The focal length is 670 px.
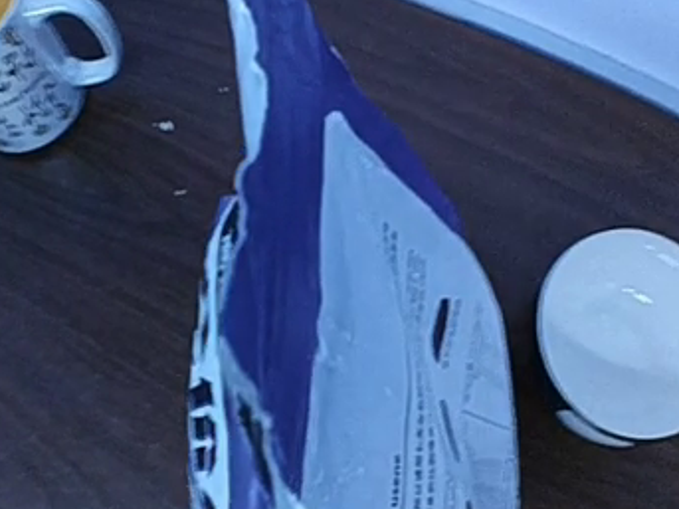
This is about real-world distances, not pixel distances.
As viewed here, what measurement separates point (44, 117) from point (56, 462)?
23.2 centimetres

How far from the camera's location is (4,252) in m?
0.421

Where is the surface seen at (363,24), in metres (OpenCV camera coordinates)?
(0.020, -0.169, 0.478)

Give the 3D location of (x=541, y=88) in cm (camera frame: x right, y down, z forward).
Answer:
(14.4, -11.6, 45.1)

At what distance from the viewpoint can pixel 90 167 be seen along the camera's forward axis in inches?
17.44

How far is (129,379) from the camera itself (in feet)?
1.264

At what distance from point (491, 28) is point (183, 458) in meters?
0.367

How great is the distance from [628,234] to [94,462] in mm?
329

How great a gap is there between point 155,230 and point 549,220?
0.252 metres

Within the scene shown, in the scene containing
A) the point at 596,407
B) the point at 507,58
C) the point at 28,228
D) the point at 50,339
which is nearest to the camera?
the point at 596,407

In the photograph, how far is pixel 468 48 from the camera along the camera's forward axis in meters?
0.466

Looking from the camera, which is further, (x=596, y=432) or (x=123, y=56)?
(x=123, y=56)

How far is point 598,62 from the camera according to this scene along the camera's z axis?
0.462m

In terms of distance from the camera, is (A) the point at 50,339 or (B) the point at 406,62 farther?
(B) the point at 406,62

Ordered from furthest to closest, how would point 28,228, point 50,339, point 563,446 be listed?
point 28,228
point 50,339
point 563,446

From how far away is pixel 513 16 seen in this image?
48.5cm

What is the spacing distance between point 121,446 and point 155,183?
17.4 centimetres

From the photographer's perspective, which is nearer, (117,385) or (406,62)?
(117,385)

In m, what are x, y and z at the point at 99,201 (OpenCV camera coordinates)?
(-0.161, -0.037, 0.432)

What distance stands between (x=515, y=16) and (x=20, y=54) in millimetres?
356

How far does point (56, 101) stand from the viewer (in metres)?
0.427

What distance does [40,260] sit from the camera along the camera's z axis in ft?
1.369

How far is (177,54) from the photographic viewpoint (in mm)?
476
